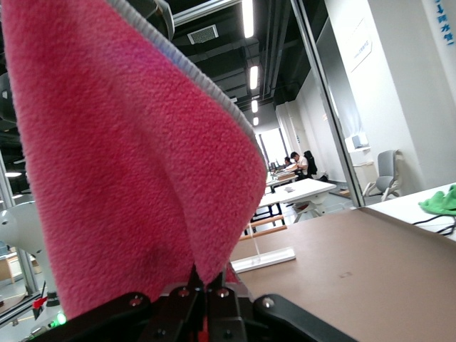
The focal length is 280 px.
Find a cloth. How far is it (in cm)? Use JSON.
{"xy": [121, 157], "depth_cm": 13.8}
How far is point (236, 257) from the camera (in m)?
1.025
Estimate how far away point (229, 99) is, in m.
0.130
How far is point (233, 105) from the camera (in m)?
0.131
